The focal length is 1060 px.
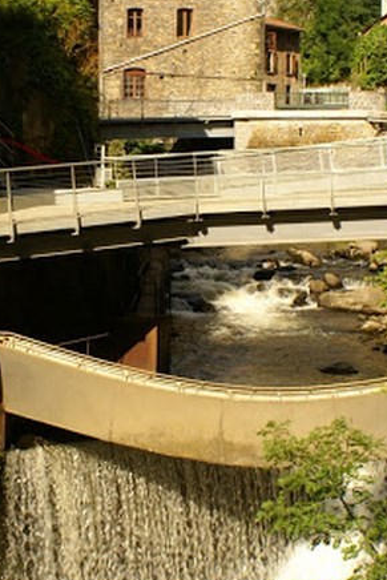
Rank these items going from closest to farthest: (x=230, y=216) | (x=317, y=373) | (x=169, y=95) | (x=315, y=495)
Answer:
(x=315, y=495)
(x=230, y=216)
(x=317, y=373)
(x=169, y=95)

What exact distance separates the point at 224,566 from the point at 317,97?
32963mm

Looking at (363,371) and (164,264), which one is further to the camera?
(164,264)

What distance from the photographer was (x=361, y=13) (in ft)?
234

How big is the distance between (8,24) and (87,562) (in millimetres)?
14507

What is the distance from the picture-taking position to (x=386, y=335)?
2955 cm

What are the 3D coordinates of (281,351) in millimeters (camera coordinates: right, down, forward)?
(2252, 1577, 27810)

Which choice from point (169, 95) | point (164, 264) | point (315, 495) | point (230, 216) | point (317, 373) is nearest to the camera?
point (315, 495)

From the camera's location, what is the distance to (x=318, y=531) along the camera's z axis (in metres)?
10.7

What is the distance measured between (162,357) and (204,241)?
8.70 ft

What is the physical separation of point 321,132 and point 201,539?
1020 inches

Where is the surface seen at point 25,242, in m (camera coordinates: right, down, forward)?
(-2.76, -0.78, 17.35)

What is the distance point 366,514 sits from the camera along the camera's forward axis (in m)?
18.4

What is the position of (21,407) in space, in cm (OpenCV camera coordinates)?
(-252, 172, 1559)

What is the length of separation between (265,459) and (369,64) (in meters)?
43.9

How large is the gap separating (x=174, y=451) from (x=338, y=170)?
6.50 m

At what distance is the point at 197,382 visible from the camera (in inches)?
636

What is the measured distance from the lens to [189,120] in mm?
35991

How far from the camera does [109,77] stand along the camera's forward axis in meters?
46.0

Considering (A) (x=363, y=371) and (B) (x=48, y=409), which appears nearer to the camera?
(B) (x=48, y=409)

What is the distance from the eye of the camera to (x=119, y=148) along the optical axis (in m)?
47.3

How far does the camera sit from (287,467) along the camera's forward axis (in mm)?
15868

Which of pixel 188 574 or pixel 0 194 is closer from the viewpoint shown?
pixel 188 574
